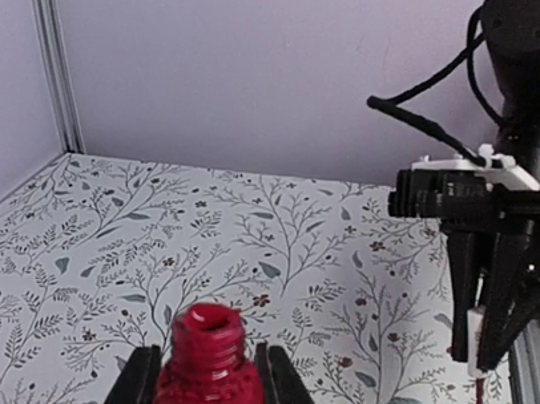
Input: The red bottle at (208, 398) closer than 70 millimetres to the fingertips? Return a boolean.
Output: true
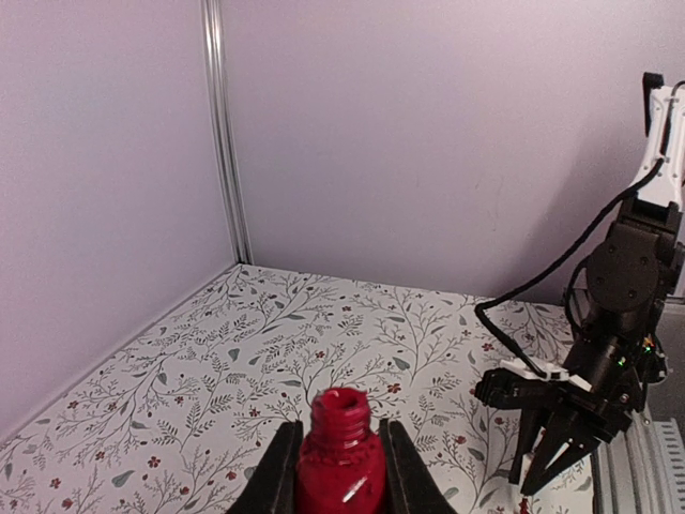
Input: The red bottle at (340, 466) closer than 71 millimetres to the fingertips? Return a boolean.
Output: true
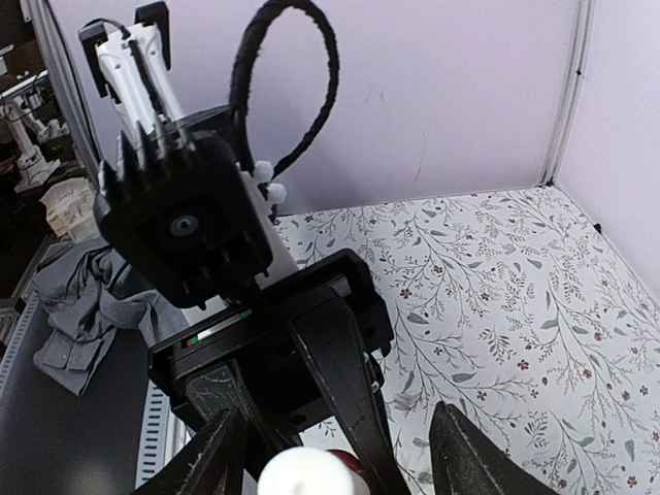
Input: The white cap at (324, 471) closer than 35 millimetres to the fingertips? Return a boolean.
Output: false
